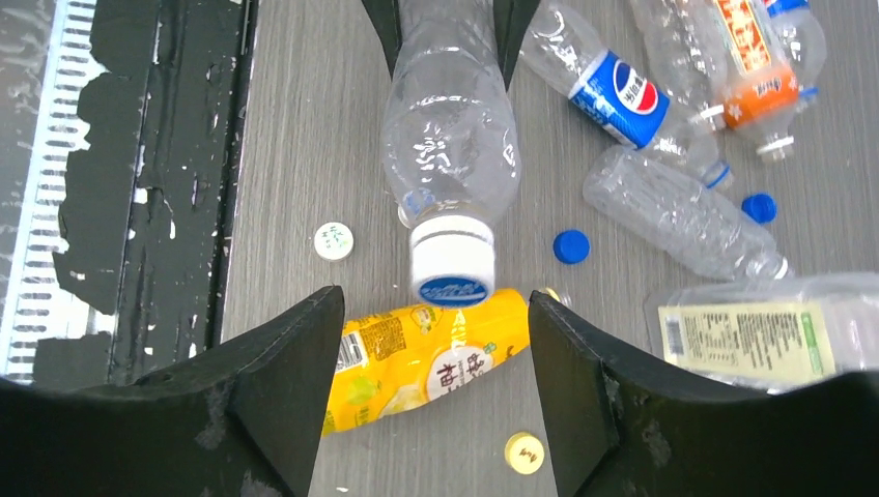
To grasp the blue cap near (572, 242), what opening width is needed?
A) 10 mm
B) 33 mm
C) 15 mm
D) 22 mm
B

